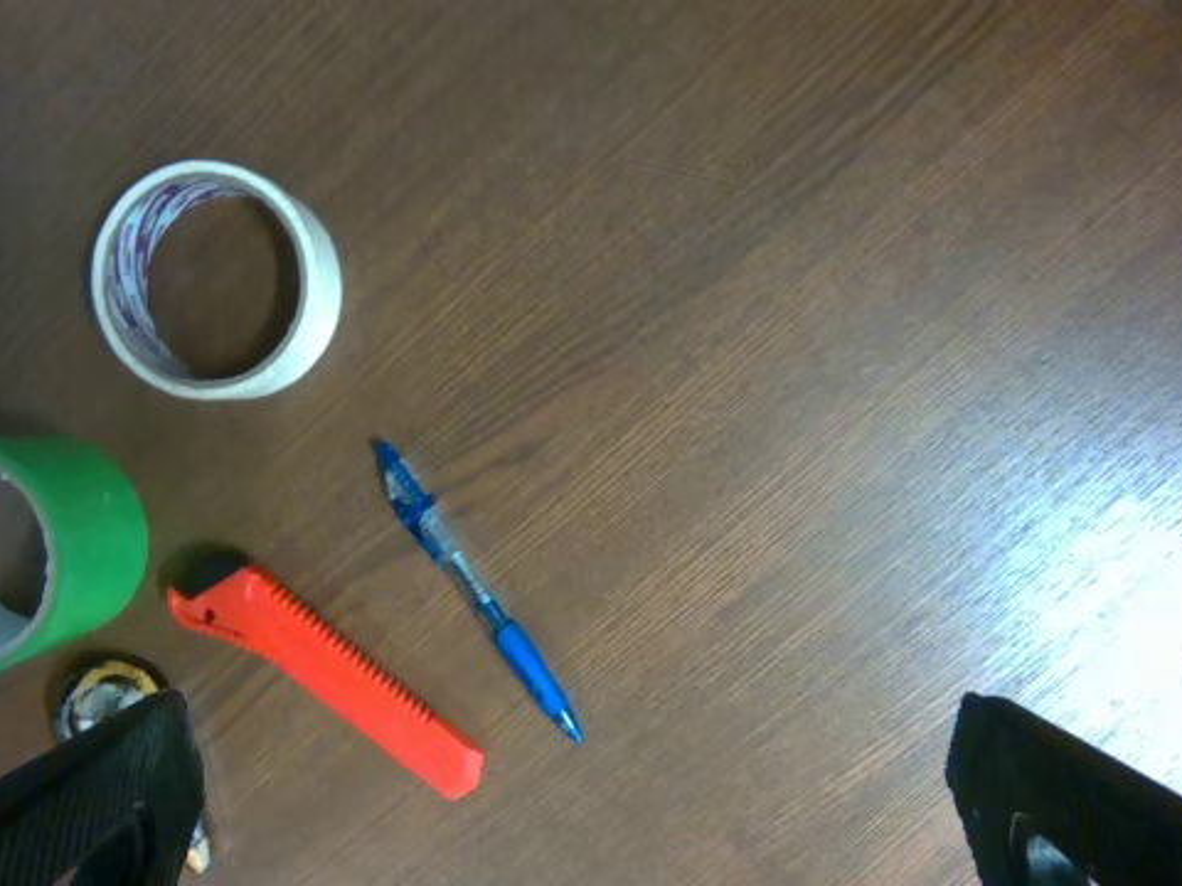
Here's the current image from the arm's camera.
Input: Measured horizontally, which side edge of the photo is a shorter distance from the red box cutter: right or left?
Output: left
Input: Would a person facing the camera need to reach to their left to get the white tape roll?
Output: no
